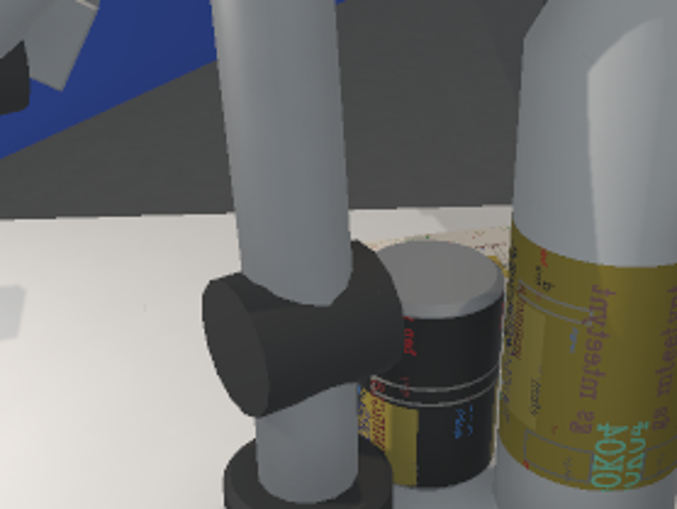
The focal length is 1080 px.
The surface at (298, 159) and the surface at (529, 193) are one hundred millimetres apart.
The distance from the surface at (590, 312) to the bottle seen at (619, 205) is fifty millimetres.
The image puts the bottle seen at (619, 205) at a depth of four hundred twenty-two millimetres.
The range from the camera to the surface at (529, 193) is four hundred forty-eight millimetres.
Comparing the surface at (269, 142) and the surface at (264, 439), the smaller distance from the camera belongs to the surface at (269, 142).
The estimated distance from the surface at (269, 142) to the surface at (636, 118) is one hundred thirty-eight millimetres.
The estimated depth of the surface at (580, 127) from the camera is four hundred fifteen millimetres.
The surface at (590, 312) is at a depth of four hundred forty-seven millimetres.
